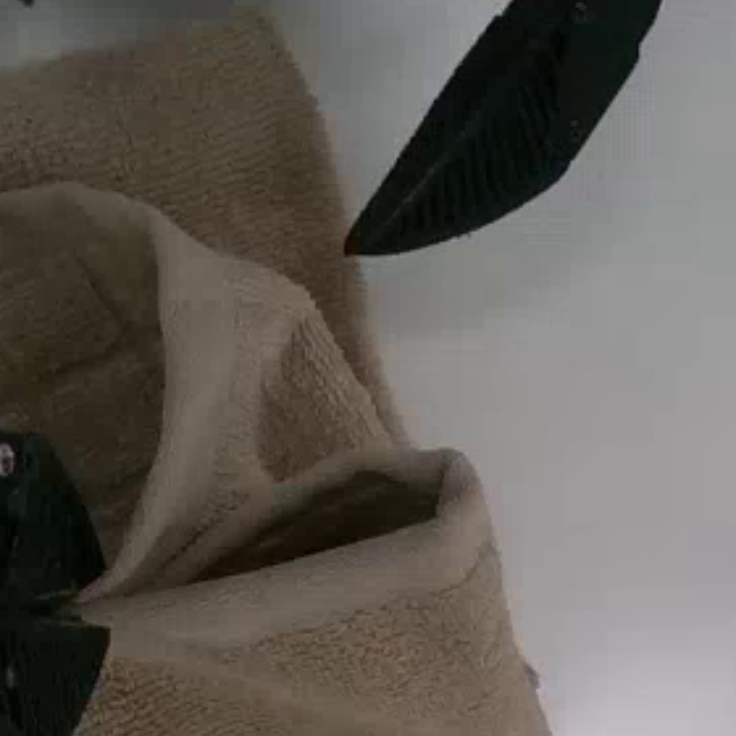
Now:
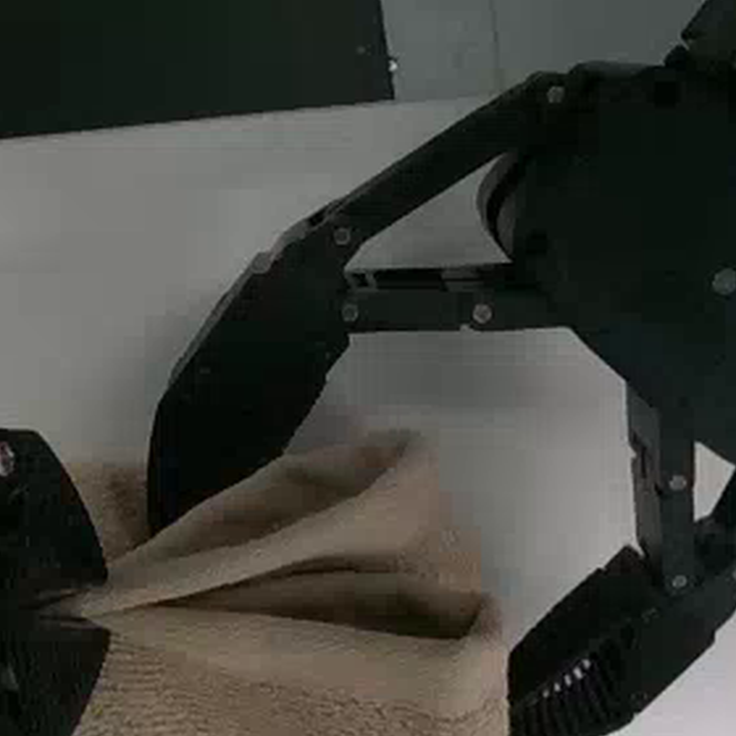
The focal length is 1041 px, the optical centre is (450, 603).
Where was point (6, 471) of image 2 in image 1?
on the gripper
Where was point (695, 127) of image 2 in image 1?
out of view
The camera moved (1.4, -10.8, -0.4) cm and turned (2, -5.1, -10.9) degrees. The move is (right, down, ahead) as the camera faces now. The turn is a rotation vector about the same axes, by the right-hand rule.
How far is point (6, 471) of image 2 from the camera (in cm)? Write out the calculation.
Same point in image 1: it moves with the camera, so can't triangulate
Depth by eye ≈ 14.7 cm
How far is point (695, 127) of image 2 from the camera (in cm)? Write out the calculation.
Same point in image 1: out of view, so can't triangulate
Depth by eye ≈ 19.4 cm
